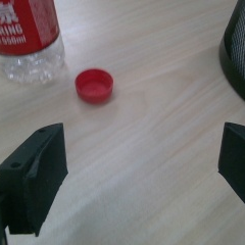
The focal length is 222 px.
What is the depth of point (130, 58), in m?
0.23
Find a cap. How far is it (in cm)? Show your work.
Position in the image: (93, 86)
Endpoints: (75, 86), (112, 86)
Size in the image = 112 - 75 = 37 px
Real size ~ 3.2 cm
Depth = focal length * real size / size in the image = 222 * 3.2 / 37 = 19.2 cm
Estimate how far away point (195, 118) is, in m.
0.19
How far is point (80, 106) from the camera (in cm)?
19.0
